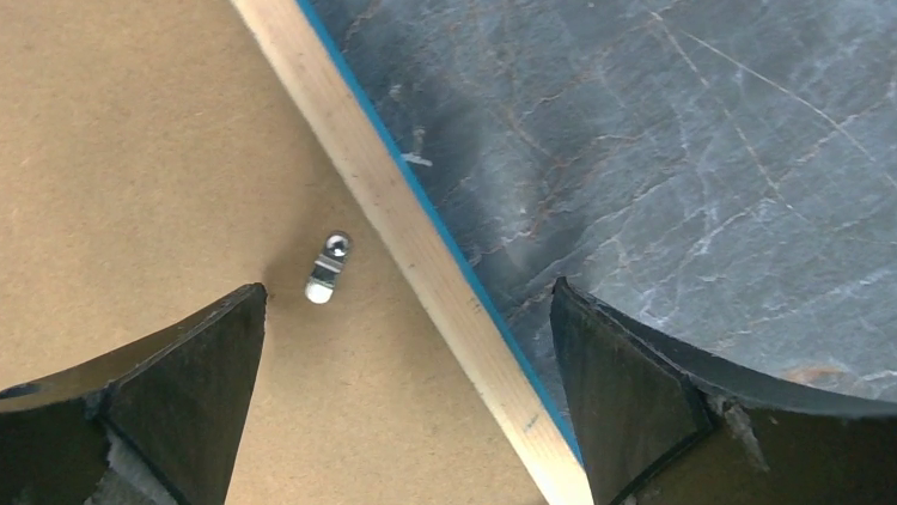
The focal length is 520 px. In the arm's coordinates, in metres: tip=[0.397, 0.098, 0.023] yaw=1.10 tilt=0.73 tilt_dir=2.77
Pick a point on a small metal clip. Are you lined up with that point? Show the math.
Small metal clip: pixel (335, 249)
Spot straight below the gripper: (408, 288)
Error right in the picture ≈ -0.023 m
Error up in the picture ≈ 0.012 m
Picture right, in the arm's axes = (cos(yaw), sin(yaw)) = (cos(1.10), sin(1.10)) = (0.454, 0.891)
Picture up, in the arm's axes = (-sin(yaw), cos(yaw)) = (-0.891, 0.454)
Move = error right · picture right + error up · picture up = -0.023 · (0.454, 0.891) + 0.012 · (-0.891, 0.454) = (-0.021, -0.015) m
Target = tip + move = (0.397, 0.098) + (-0.021, -0.015) = (0.376, 0.083) m
Length of the move = √((-0.021)² + (-0.015)²) = 0.026 m
Lined up (within 0.02 m)? 0.026 ≥ 0.02, so no
